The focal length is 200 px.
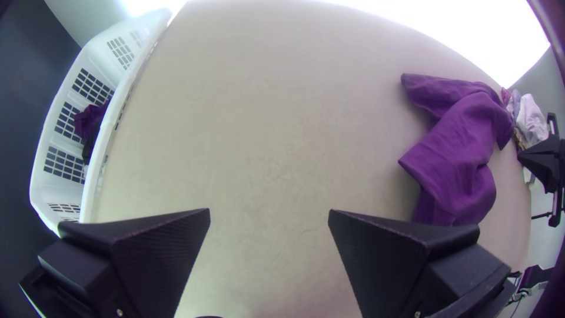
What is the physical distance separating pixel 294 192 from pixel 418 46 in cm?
45.4

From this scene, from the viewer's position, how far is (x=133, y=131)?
267mm

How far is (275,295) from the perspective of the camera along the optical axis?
0.205 m

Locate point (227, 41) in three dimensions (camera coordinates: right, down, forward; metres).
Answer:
(-0.073, -0.217, 0.312)

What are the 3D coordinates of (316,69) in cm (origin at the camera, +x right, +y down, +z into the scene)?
(7.7, -14.7, 29.0)

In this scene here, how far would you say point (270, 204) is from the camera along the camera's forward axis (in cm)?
23.6

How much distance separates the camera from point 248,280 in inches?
8.29

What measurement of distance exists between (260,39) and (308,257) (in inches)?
13.64

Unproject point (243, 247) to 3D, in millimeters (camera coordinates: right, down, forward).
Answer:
(-28, 99, 222)

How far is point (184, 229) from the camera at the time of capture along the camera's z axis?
79mm

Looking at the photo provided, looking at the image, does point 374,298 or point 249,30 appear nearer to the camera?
point 374,298

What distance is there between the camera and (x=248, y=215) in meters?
0.232

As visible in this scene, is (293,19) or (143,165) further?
(293,19)

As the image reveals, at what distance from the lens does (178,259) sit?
0.073 metres

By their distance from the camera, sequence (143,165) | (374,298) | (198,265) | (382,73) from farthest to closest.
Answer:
(382,73) > (143,165) > (198,265) > (374,298)

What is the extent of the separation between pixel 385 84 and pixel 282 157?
221 mm

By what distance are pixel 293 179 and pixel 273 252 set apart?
0.294 ft

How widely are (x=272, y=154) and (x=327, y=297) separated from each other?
0.194 m

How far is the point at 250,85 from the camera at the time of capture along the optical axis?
28.2 centimetres

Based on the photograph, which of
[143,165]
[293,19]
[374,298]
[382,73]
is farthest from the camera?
[293,19]

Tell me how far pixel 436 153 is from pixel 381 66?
0.191m

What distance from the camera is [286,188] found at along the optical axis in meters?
0.240

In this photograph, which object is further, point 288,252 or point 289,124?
point 289,124
